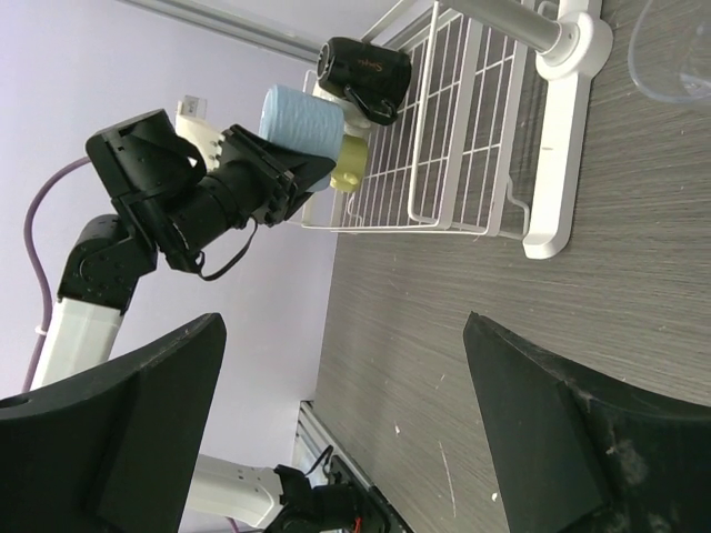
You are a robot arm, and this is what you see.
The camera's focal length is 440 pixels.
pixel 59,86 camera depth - 721 millimeters
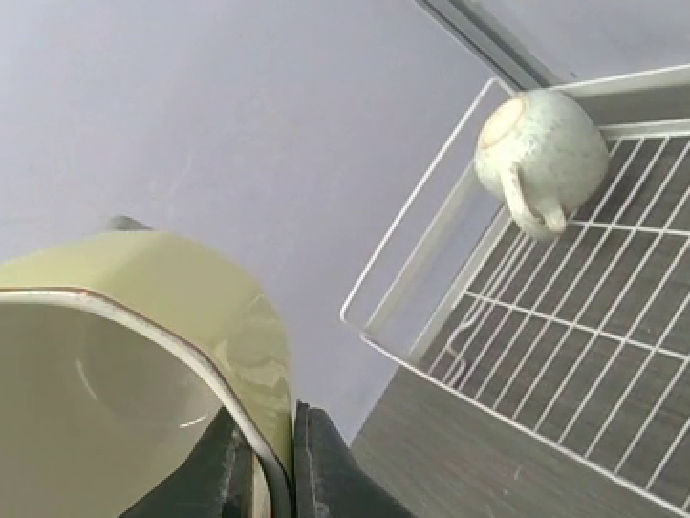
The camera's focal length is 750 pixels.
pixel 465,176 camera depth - 753 millimeters
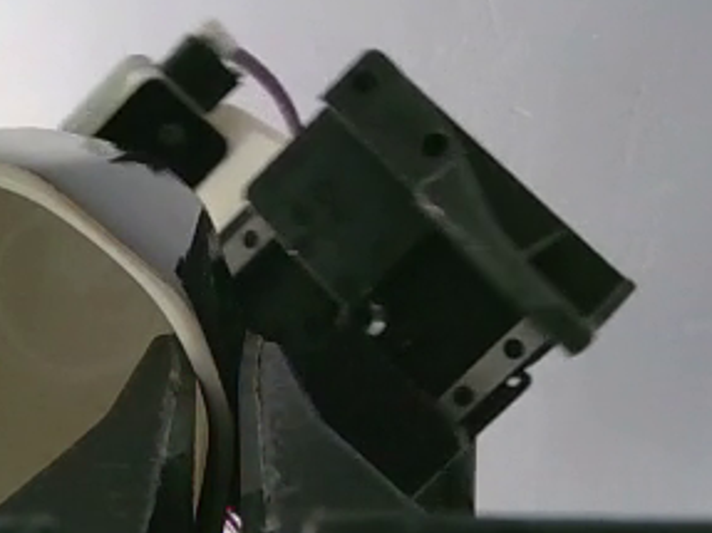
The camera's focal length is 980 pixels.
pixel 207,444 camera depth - 121 millimeters
